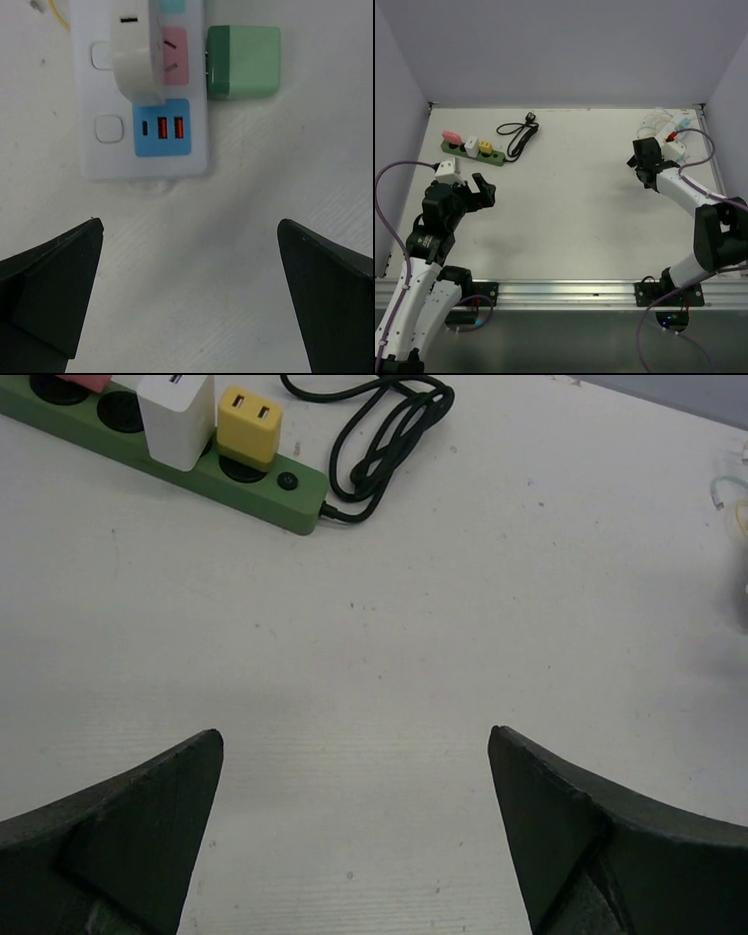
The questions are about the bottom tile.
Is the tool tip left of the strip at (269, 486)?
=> nope
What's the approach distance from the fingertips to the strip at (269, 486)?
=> 10.0 inches in the pointing direction.
